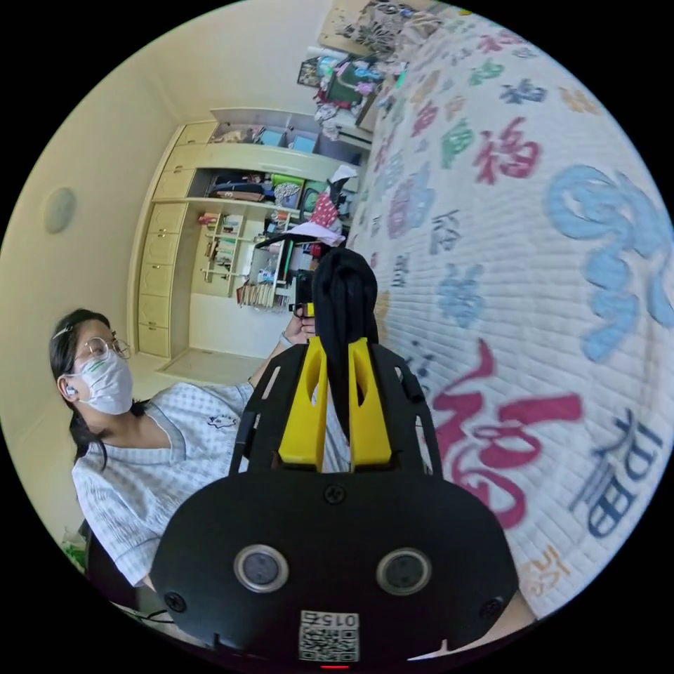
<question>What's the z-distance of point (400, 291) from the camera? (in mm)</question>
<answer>357 mm</answer>
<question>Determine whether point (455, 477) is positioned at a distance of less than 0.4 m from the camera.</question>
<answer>yes</answer>
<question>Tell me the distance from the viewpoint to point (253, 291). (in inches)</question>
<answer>87.9 in</answer>
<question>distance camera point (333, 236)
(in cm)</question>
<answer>117.4 cm</answer>
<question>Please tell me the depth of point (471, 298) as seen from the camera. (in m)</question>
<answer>0.197 m</answer>
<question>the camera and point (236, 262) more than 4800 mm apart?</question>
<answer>no</answer>
